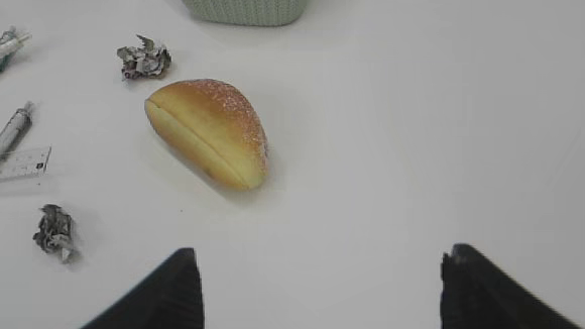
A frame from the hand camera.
I need the width of the bread at 209,131.
7 centimeters
Work out how long the bread at 209,131 is.
10 centimeters
